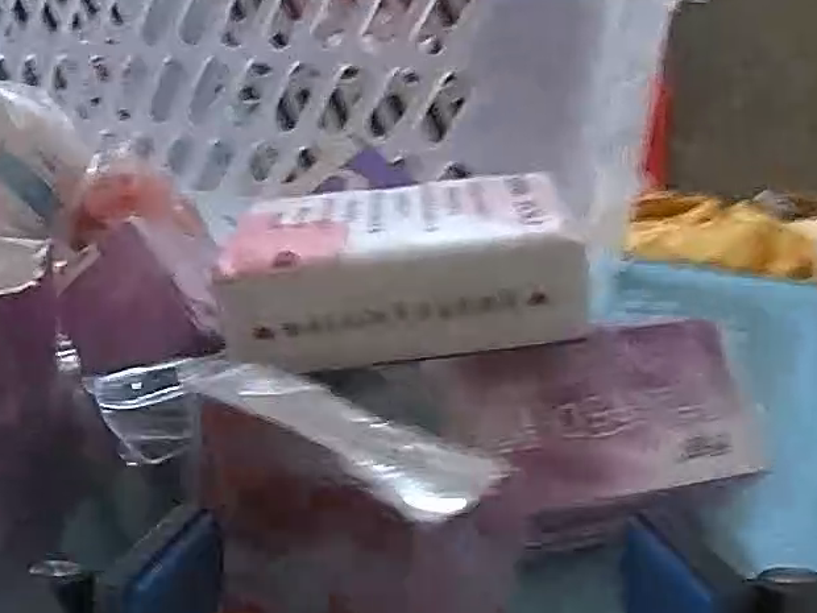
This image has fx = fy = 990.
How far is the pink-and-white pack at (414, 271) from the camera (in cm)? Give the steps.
Actual size ≈ 6.2 cm
Opposite edges: (215, 296), (587, 250)
Size in pixels = √((587 − 215)² + (296 − 250)²) = 375 px
Depth = focal length × actual size / size in pixels = 990 × 6.2 / 375 = 16.4 cm
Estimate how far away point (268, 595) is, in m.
0.154
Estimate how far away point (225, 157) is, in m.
0.310
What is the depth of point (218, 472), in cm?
14.4
